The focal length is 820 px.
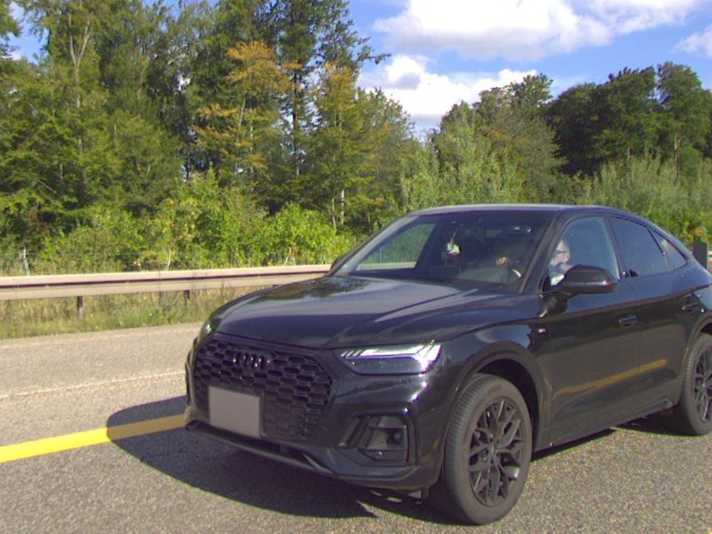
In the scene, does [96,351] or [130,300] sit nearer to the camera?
[96,351]

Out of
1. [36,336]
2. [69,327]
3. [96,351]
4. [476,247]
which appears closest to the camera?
[476,247]

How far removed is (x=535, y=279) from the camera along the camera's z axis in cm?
496

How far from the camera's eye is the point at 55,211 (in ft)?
140

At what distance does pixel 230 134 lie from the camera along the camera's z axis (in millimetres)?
51292

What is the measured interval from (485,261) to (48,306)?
25.6 feet

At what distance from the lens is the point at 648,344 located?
565 centimetres

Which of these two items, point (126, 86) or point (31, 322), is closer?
point (31, 322)

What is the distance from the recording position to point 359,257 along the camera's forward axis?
6.02 meters

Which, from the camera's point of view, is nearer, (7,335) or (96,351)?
(96,351)

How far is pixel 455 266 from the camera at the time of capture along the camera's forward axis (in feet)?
21.4

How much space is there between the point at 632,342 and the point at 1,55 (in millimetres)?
50703

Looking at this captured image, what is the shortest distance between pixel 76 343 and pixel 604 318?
638 cm

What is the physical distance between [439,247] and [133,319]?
6.12m

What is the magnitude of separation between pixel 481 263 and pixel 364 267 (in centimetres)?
99

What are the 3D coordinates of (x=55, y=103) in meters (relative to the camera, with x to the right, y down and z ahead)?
(-16.05, -8.44, 41.86)

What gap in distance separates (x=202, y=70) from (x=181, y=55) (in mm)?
2386

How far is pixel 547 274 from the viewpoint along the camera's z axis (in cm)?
604

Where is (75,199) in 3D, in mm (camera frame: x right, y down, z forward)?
(-14787, -3440, 41696)

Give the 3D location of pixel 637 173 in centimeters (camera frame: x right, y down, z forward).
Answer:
(1967, -655, 6291)

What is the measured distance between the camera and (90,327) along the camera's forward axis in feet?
36.0

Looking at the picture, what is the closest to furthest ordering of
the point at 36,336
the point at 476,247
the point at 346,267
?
1. the point at 346,267
2. the point at 476,247
3. the point at 36,336

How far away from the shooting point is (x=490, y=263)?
6.49 m
